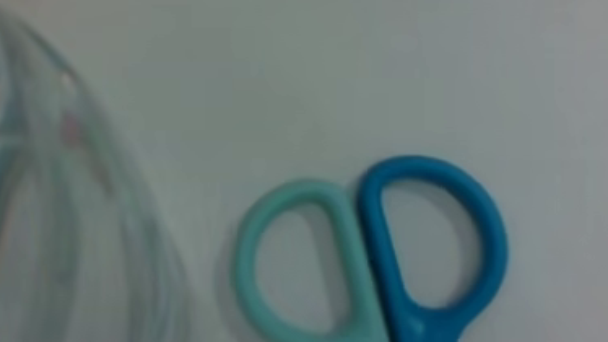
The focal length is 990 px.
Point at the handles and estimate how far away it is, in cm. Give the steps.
Pixel: (379, 263)
Edges: (385, 312), (501, 282)
Span in pixels = √((501 − 385)² + (312 − 282)²) = 120 px
Physical span ≈ 2.4 cm
Depth = focal length × physical span / span in pixels = 990 × 2.4 / 120 = 19.8 cm
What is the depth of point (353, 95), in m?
0.206
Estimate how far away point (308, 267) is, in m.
0.199
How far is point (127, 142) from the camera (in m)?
0.204
